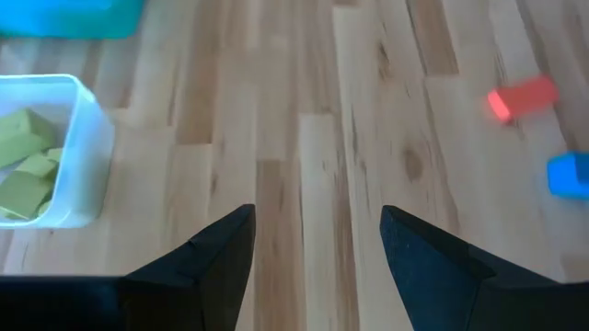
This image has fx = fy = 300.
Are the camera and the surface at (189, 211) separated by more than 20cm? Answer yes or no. Yes
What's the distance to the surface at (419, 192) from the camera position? 28.2cm
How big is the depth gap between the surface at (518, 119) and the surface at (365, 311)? 5.7cm
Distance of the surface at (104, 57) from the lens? 33.6cm
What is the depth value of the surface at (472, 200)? 27.9cm
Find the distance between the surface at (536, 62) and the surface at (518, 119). 8.0cm
